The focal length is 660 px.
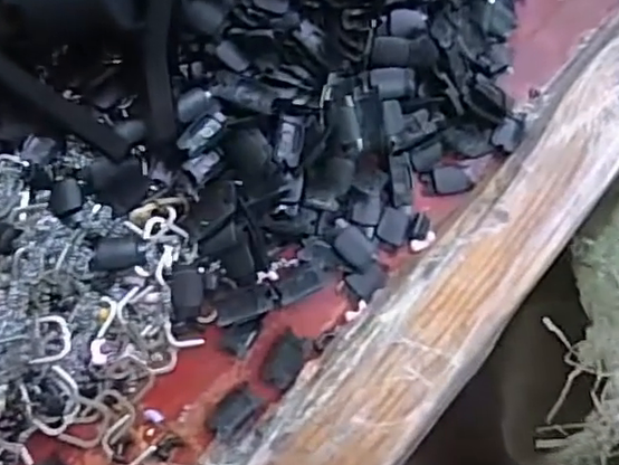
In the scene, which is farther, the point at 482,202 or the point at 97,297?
the point at 482,202

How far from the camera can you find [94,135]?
270 mm

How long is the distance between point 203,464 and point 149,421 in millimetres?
28

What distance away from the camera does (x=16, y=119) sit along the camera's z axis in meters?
0.272

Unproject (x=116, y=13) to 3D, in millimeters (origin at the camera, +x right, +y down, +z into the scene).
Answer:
(-76, -86, 248)

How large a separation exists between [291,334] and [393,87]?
0.117 m

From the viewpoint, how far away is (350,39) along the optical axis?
0.929ft

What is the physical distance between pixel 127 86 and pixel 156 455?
6.20 inches

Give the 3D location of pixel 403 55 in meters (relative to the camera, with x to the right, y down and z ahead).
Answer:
(0.042, -0.080, 0.295)

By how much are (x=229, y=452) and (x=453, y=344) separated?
103 mm

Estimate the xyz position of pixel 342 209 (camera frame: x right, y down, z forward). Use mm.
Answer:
(14, -11, 297)

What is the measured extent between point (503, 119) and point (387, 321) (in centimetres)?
11.6

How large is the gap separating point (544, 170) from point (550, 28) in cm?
8.5

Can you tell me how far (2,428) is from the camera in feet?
0.826

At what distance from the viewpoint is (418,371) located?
0.279 metres

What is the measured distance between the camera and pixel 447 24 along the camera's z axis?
12.28 inches

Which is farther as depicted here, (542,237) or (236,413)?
(542,237)

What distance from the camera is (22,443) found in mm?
256

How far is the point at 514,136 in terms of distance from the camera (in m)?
0.322

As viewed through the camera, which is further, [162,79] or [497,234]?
[497,234]

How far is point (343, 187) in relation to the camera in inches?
11.59
